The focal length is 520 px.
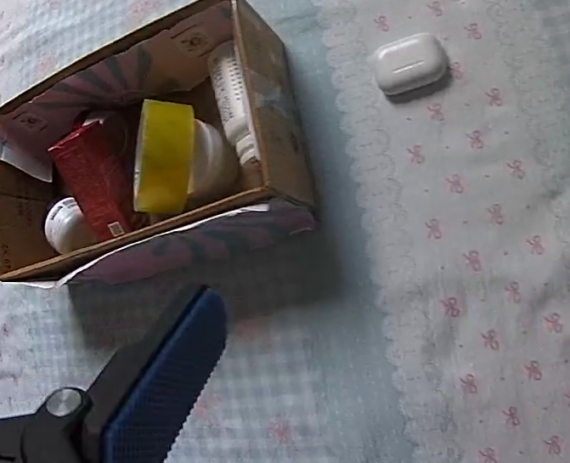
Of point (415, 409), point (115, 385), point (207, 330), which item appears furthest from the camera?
point (415, 409)

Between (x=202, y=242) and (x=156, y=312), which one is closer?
(x=202, y=242)

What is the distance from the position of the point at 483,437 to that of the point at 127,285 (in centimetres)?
34.9

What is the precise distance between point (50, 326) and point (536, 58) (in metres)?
0.57

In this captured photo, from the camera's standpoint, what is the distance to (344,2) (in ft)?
1.43

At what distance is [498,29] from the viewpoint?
14.70 inches

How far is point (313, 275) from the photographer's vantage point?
1.390ft

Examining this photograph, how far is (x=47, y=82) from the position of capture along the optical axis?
0.45m

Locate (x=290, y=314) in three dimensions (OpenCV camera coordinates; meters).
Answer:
(0.002, 0.068, 0.428)

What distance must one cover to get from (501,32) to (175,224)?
0.973 ft

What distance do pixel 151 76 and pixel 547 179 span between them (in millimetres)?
358

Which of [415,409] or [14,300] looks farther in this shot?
[14,300]

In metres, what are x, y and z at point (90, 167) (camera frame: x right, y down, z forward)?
(-0.178, -0.049, 0.444)

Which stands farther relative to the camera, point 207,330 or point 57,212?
point 57,212

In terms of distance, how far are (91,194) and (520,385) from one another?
1.281 feet

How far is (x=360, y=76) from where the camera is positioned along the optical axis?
424 millimetres

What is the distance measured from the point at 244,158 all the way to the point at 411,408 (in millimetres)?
233

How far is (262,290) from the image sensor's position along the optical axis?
44.2 centimetres

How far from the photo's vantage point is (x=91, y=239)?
49.6cm

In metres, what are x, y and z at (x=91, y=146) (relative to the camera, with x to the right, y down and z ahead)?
(-0.179, -0.068, 0.445)

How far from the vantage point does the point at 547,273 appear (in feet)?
1.11

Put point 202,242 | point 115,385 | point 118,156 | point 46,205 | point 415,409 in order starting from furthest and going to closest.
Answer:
point 46,205, point 118,156, point 202,242, point 415,409, point 115,385

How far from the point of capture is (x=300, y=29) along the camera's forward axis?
1.480 feet
